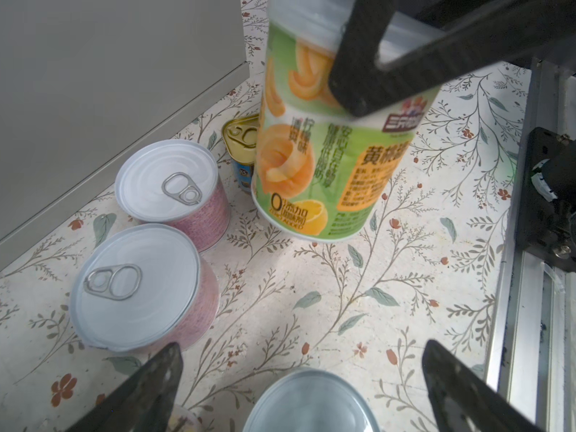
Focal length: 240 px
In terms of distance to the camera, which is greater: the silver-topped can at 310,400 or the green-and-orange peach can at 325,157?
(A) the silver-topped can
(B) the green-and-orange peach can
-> (A) the silver-topped can
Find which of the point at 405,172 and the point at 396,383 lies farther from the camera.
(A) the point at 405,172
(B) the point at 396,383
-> (A) the point at 405,172
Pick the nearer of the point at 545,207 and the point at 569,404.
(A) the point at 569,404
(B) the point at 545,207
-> (A) the point at 569,404
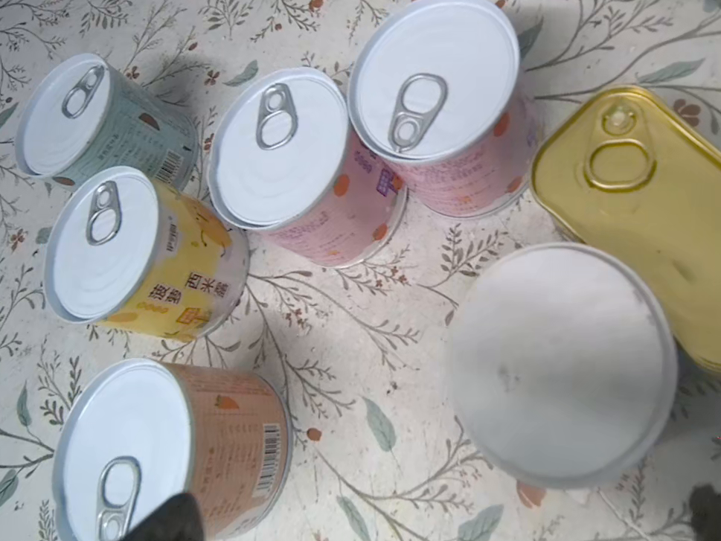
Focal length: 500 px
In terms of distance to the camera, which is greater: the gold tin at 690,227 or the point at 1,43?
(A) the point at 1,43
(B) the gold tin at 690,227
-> (A) the point at 1,43
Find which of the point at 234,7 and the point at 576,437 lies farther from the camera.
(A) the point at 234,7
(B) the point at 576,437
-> (A) the point at 234,7
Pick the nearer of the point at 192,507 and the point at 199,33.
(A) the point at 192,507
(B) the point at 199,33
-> (A) the point at 192,507
